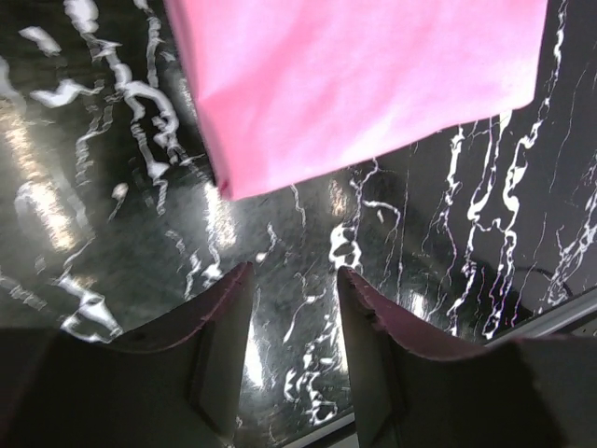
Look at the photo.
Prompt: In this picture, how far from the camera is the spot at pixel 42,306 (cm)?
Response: Approximately 18.6 centimetres

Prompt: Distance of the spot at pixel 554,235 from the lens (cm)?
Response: Approximately 37.5 centimetres

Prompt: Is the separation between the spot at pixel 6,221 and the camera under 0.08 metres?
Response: No

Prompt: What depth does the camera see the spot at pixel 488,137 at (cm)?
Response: Approximately 27.4 centimetres

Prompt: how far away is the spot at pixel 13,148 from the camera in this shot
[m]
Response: Approximately 0.154 metres

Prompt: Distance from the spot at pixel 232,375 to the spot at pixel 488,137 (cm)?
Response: Approximately 25.7 centimetres

